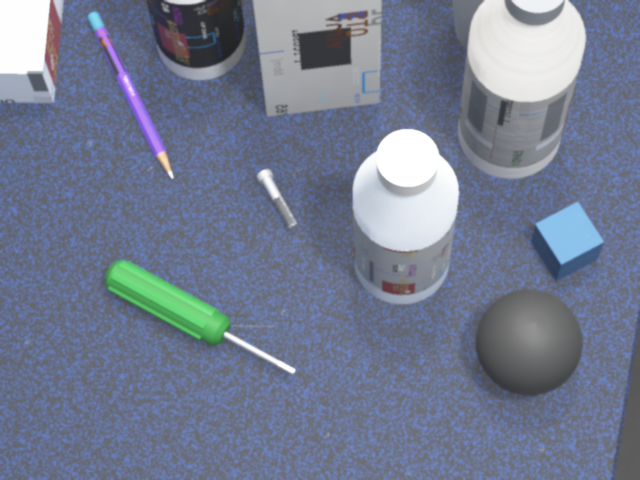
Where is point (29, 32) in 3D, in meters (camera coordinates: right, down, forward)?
(-0.166, -0.119, 0.954)

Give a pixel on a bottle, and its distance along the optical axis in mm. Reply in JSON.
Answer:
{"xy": [404, 218], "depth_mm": 830}

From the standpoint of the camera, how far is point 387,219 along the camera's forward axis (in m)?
0.83

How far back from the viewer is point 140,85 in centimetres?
98.3

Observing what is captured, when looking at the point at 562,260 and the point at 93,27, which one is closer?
the point at 562,260

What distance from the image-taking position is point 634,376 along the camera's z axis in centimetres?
164.1

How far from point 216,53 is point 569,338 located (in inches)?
10.34

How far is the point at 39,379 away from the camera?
0.92 metres

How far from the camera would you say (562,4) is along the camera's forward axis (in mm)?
812

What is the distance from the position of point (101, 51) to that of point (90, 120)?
4.6cm

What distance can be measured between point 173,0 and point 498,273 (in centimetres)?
23.5

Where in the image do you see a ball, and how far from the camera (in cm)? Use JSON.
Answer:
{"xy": [529, 342], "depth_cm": 86.1}

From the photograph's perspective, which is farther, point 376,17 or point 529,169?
point 529,169

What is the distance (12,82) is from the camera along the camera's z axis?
37.63 inches

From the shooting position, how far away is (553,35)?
32.69 inches

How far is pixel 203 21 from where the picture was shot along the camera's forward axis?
3.019ft

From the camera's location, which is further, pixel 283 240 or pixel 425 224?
pixel 283 240

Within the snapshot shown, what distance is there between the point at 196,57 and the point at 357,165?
111 mm

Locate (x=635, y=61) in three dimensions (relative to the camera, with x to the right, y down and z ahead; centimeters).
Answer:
(18.5, -10.5, 98.1)
